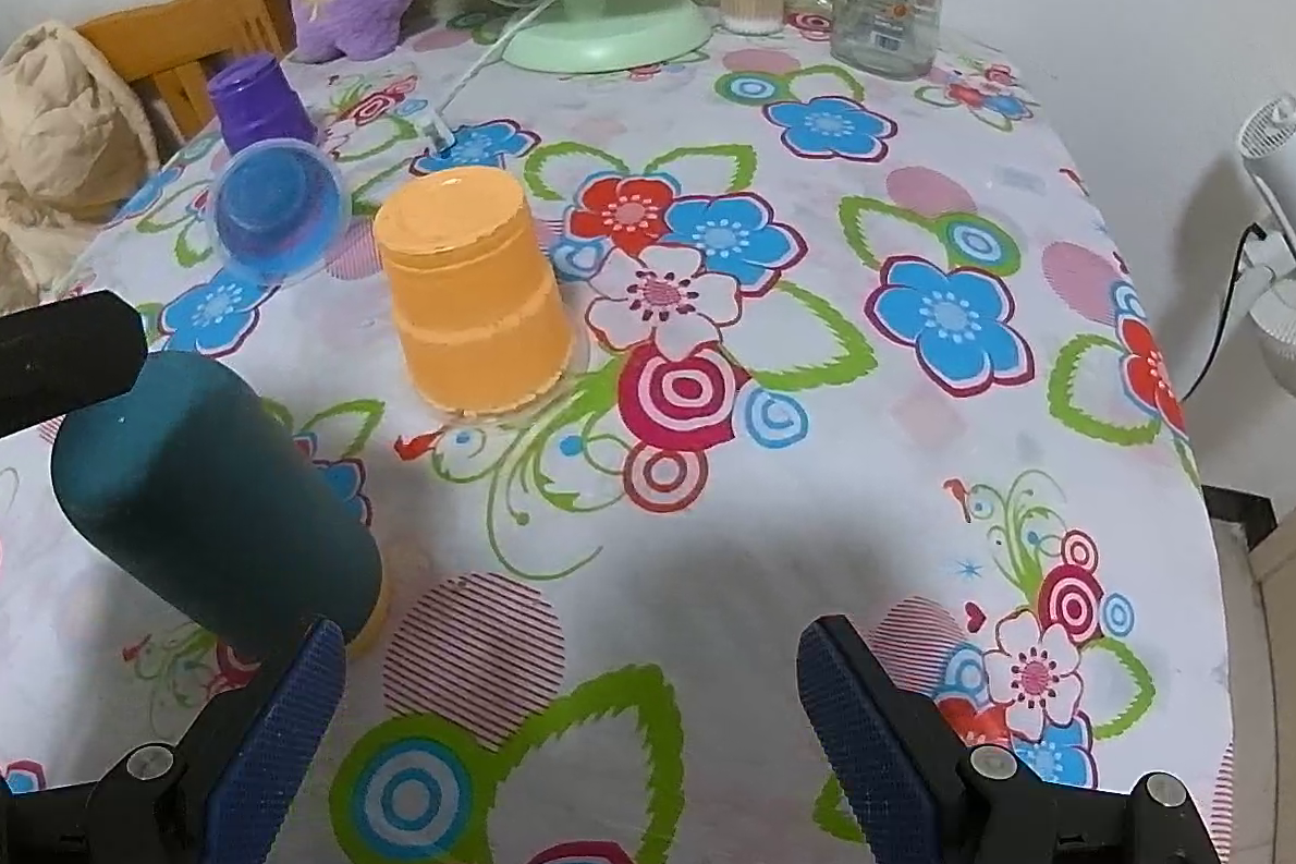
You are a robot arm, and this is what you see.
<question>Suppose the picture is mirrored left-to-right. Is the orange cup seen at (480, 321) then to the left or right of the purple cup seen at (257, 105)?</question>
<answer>Left.</answer>
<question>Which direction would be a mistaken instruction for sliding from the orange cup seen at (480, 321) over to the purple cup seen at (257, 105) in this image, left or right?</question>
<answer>Right.</answer>
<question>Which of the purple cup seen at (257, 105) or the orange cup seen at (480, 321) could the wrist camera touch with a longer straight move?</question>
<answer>The purple cup.</answer>
